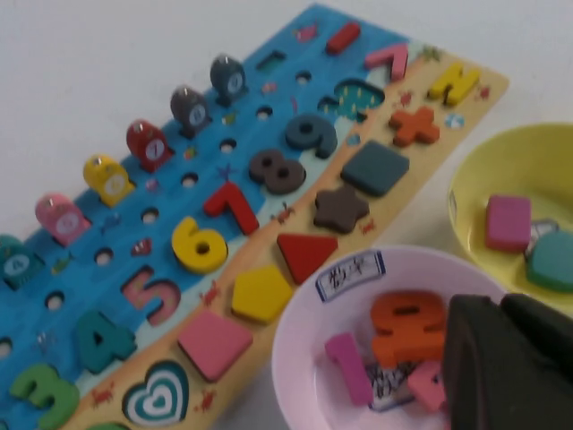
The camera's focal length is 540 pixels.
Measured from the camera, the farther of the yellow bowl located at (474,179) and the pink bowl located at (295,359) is the yellow bowl.
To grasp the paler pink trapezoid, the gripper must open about 30mm.
